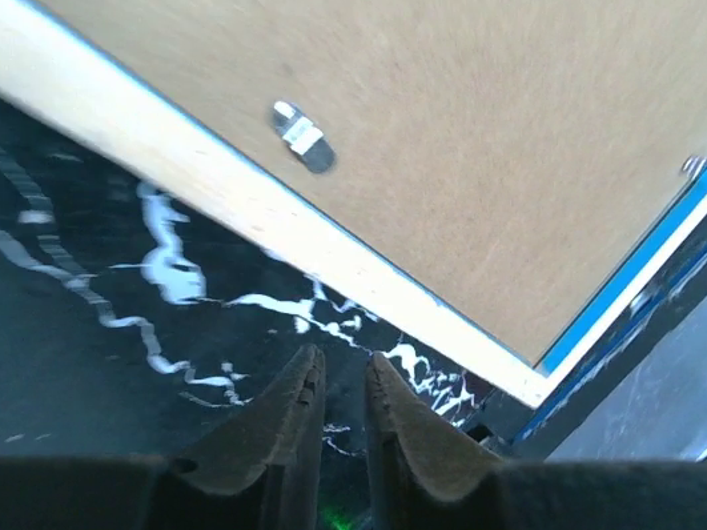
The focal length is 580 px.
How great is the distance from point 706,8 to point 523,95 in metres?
0.086

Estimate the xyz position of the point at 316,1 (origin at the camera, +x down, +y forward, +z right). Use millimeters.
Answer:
(-56, 125, -8)

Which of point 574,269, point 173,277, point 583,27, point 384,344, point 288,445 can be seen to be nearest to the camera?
point 288,445

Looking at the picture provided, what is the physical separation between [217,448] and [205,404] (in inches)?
4.20

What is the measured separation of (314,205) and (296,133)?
0.84 inches

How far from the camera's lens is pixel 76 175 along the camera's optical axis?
126 mm

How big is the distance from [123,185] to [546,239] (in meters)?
0.156

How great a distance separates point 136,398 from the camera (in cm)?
16.6

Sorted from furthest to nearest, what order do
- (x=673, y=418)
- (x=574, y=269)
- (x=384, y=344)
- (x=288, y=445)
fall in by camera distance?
(x=673, y=418) > (x=574, y=269) > (x=384, y=344) > (x=288, y=445)

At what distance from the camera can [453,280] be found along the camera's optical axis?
0.666ft

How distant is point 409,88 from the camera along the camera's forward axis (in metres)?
0.150

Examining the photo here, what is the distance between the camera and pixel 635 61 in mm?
197

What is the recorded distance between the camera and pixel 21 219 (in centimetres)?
12.4

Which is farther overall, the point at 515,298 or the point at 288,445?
the point at 515,298

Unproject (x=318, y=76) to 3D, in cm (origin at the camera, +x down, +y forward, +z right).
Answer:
(-4.3, 13.4, -0.8)

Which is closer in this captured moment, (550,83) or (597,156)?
(550,83)

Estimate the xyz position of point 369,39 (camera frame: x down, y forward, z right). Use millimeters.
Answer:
(-53, 137, 4)

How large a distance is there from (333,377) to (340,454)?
50mm

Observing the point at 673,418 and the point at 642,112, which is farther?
the point at 673,418

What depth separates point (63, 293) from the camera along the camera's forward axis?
0.452 ft

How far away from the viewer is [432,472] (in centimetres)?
7.1

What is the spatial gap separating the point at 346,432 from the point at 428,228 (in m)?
0.100

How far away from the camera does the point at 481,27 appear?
6.03 inches
